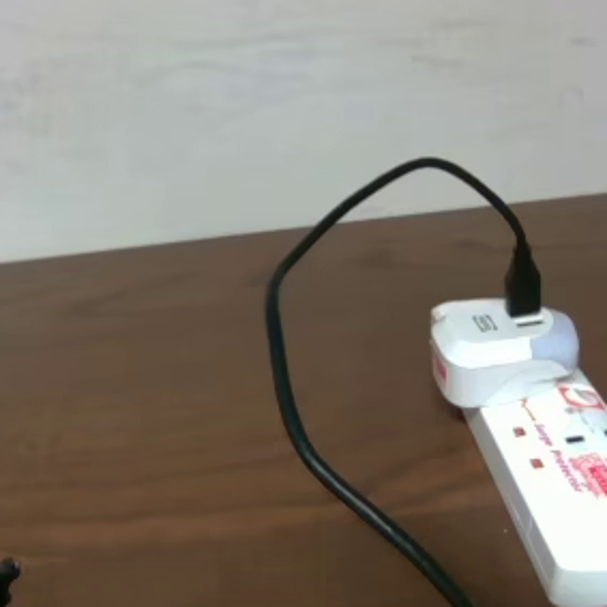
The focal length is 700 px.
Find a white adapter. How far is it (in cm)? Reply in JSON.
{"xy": [502, 357], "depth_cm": 32.7}
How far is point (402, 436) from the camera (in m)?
0.36
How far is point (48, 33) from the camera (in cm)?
50.9
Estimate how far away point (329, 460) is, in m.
0.35
